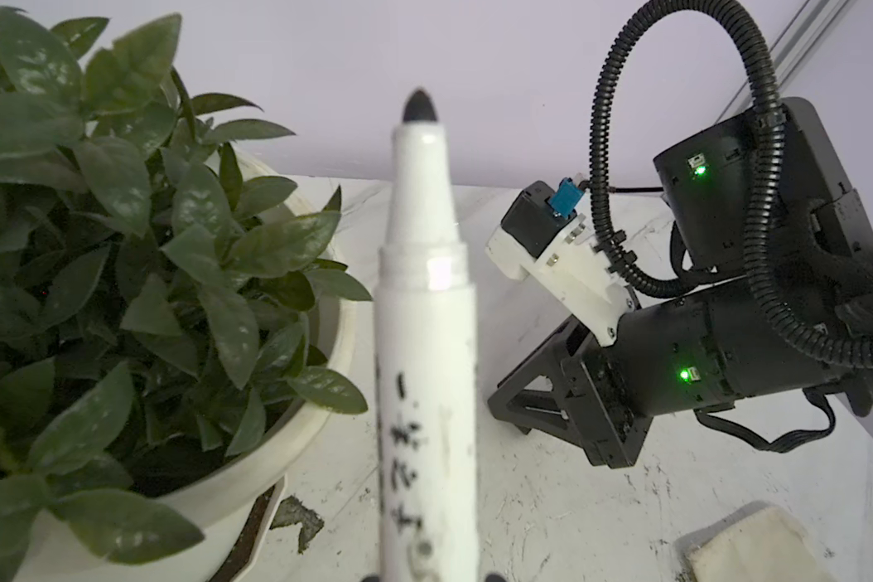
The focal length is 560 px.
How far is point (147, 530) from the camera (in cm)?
11.2
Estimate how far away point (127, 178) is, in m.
0.124
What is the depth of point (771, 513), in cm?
41.7
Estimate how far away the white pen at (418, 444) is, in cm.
6.5
